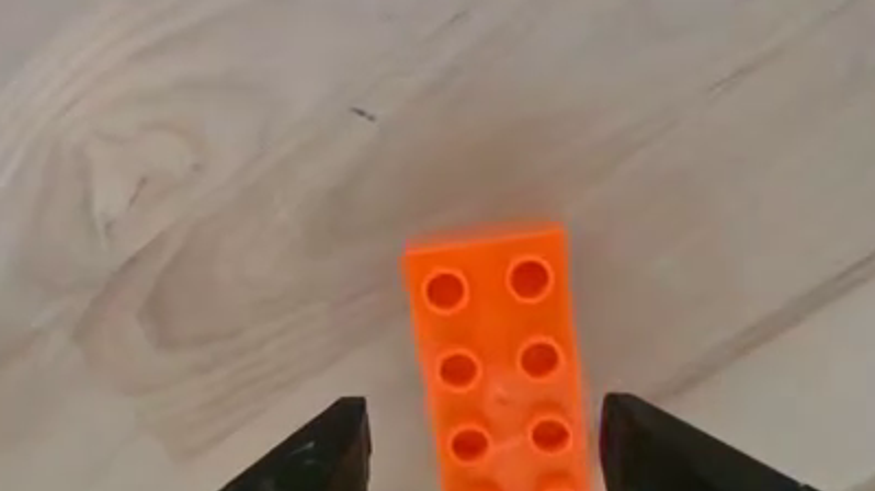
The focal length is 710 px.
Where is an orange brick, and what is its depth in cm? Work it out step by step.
Position in the image: (485, 281)
Opposite edges: (427, 395), (579, 373)
Size in the image = sqrt((579 - 427)**2 + (395 - 373)**2) = 154 px
True size ~ 2.6 cm
Distance = focal length * true size / size in the image = 710 * 2.6 / 154 = 12.0 cm
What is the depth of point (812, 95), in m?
0.145
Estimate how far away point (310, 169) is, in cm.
15.8
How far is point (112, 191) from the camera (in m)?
0.163
